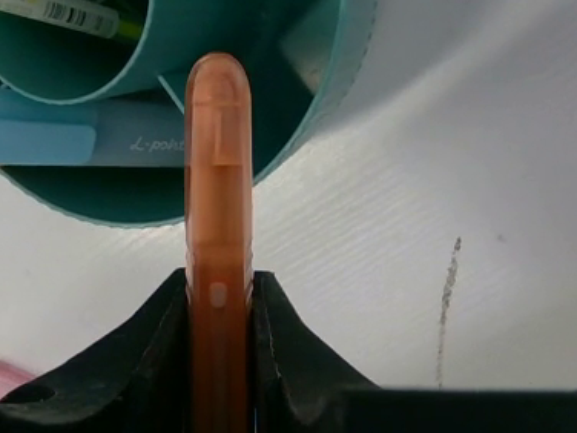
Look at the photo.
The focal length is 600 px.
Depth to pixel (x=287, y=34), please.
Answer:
23.5 centimetres.
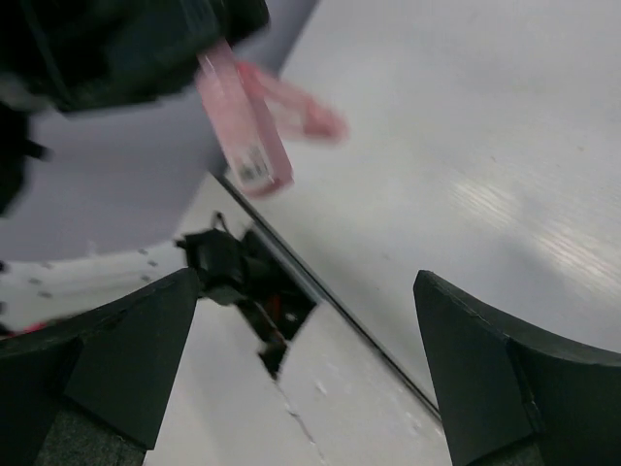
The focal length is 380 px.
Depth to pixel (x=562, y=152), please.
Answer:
35.8 centimetres.
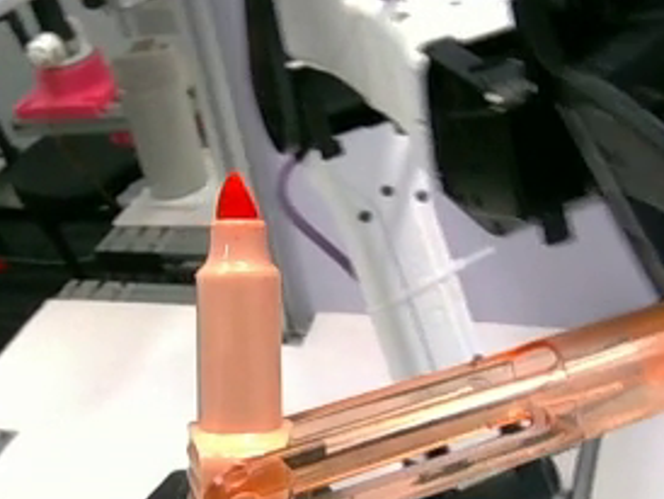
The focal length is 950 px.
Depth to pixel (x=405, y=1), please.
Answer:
41.2 centimetres.
